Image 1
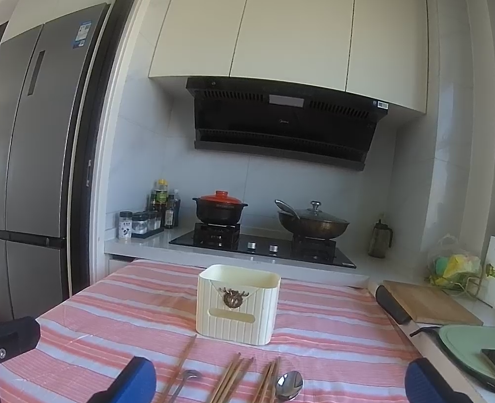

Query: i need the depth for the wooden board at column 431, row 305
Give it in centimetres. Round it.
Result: 67 cm
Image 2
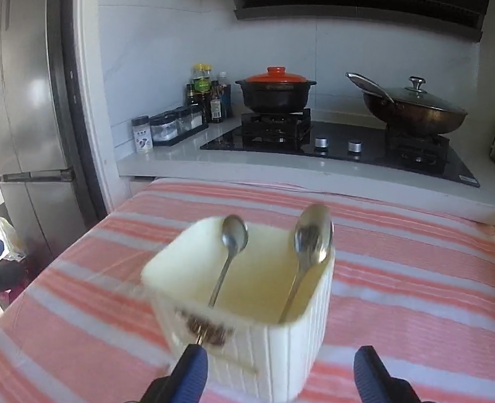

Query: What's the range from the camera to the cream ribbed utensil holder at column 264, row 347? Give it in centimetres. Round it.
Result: 21 cm
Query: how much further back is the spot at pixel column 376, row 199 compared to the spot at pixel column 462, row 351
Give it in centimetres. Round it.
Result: 35 cm
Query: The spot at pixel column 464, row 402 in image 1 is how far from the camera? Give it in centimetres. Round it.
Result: 6 cm
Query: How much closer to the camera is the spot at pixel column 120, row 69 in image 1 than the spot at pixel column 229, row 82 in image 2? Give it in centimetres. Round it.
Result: 19 cm
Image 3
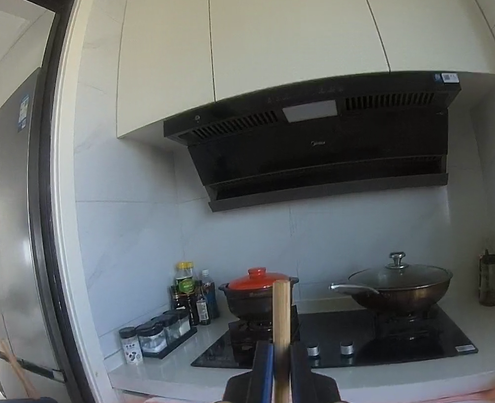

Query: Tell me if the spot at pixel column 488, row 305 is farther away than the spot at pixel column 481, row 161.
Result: No
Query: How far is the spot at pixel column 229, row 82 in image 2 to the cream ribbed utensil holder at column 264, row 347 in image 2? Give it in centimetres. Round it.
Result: 119 cm
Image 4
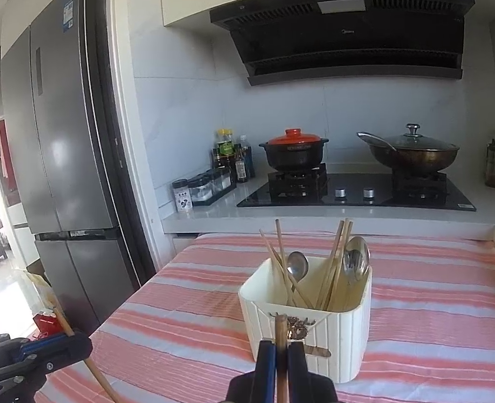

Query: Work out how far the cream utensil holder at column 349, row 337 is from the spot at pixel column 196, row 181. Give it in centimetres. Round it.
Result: 85 cm
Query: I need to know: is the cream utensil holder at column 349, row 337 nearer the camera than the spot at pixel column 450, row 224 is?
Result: Yes
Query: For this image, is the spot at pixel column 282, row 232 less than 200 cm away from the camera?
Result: Yes
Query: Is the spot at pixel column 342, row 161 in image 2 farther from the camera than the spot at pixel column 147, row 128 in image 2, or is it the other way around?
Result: The spot at pixel column 147, row 128 in image 2
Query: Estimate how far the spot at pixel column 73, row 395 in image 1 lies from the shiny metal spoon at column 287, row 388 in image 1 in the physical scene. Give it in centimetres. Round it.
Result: 34 cm
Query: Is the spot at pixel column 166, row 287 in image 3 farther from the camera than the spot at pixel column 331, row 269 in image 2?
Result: Yes
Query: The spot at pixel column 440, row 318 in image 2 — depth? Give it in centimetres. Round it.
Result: 32 cm
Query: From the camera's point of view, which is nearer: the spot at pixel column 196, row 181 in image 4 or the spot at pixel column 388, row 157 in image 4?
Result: The spot at pixel column 388, row 157 in image 4
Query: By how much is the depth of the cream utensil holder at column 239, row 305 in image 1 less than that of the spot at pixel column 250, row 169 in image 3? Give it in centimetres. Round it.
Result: 50 cm
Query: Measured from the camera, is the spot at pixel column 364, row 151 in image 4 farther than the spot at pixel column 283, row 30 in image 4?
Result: Yes
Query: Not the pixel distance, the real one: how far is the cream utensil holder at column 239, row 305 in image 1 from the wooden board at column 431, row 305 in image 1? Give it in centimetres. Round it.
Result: 53 cm
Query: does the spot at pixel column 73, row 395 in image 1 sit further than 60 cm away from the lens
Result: No
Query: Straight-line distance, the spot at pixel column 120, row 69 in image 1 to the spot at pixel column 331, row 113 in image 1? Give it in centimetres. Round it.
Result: 95 cm
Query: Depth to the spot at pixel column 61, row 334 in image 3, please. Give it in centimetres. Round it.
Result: 68 cm
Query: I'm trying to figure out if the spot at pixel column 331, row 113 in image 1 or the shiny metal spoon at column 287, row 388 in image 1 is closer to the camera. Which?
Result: The shiny metal spoon at column 287, row 388 in image 1
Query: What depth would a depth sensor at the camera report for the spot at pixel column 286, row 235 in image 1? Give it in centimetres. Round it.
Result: 160 cm
